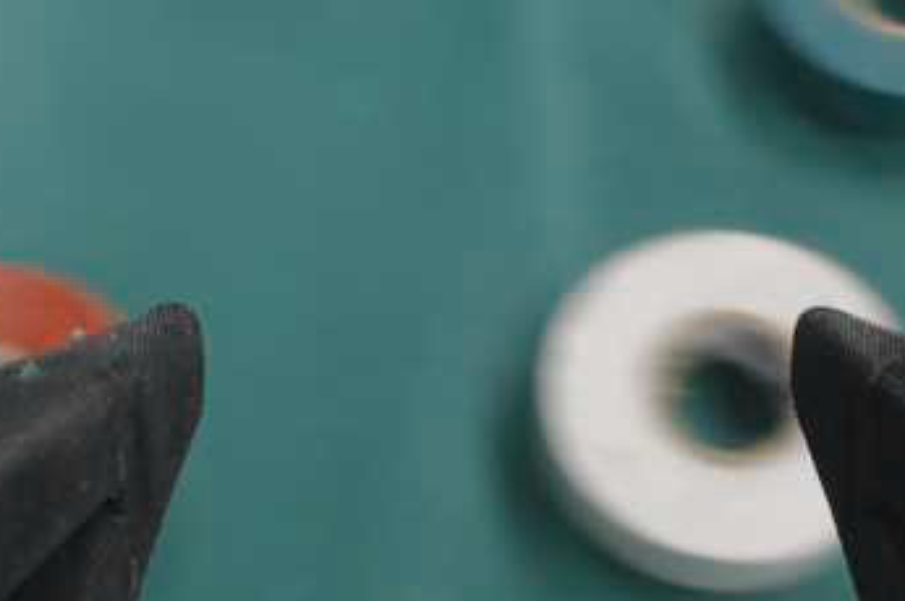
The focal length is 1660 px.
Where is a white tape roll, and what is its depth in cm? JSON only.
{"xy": [704, 513], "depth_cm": 33.3}
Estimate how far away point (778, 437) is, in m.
0.356
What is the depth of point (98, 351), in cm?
14.2
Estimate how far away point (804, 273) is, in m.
0.362
